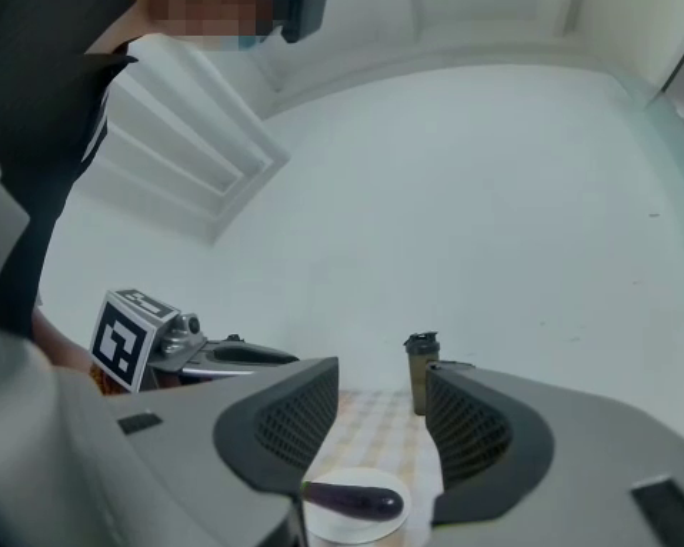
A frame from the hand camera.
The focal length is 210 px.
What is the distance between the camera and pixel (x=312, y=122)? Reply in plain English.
The distance from the camera to pixel (x=312, y=122) comes out to 114.4 cm.
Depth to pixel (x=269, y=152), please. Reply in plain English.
The depth of pixel (x=269, y=152) is 107.1 cm.
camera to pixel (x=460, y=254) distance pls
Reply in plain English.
Pixel (x=460, y=254) appears at a camera distance of 69.2 cm.
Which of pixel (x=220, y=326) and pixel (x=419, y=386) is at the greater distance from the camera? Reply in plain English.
In terms of distance to the camera, between pixel (x=220, y=326) and pixel (x=419, y=386) the larger belongs to pixel (x=220, y=326).
